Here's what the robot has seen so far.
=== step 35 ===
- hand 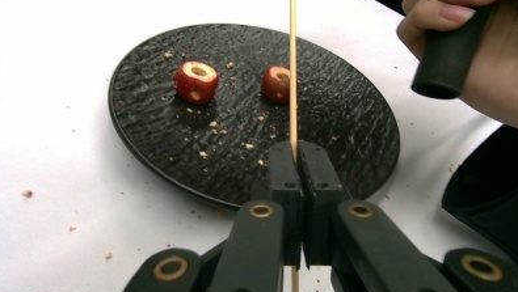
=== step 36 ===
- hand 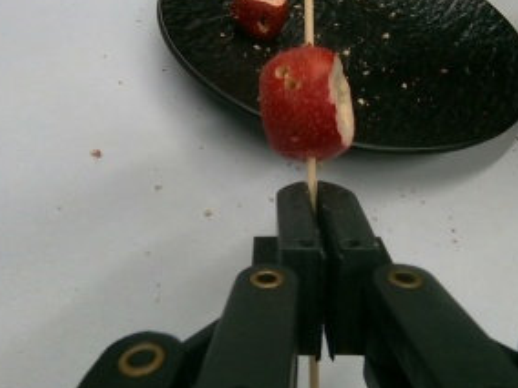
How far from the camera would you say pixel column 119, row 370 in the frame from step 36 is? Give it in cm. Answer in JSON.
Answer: {"value_cm": 5.3}
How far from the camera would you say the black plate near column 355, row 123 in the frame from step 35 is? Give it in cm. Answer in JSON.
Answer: {"value_cm": 22.0}
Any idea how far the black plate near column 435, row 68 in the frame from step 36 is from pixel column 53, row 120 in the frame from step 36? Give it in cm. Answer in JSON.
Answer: {"value_cm": 19.9}
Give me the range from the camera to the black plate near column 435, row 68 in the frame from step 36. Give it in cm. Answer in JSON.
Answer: {"value_cm": 21.9}
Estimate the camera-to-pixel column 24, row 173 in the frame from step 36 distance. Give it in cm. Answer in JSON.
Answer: {"value_cm": 16.2}
